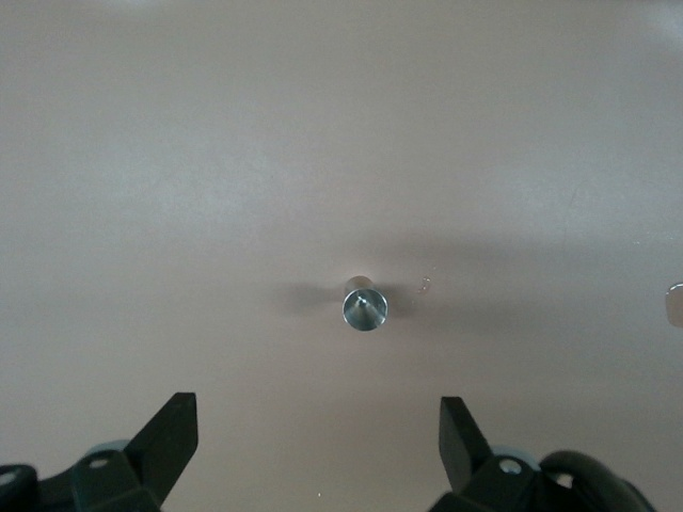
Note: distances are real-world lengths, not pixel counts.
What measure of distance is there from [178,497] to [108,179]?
17.98 inches

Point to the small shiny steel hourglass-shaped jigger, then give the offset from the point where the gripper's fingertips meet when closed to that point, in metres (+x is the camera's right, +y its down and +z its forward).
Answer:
(363, 305), offset (0.030, -0.014, 0.285)

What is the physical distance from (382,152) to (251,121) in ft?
0.576

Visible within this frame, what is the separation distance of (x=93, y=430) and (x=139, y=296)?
206mm

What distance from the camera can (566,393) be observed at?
0.586 m

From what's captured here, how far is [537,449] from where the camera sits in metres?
0.594

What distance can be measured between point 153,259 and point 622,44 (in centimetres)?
68.0

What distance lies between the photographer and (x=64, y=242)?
1.797ft

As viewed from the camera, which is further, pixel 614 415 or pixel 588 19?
pixel 614 415

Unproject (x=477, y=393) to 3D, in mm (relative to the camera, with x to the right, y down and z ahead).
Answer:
(188, 187, 583)

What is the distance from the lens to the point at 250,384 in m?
0.574

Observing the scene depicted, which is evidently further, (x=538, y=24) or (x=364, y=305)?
(x=538, y=24)

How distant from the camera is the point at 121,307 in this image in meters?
0.559

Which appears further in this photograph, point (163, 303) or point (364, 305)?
point (163, 303)

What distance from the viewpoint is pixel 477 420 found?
587 mm

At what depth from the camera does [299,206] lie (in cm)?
54.9

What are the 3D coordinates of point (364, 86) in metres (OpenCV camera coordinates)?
(0.025, -0.225, 0.535)

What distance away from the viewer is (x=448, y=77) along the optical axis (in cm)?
53.5
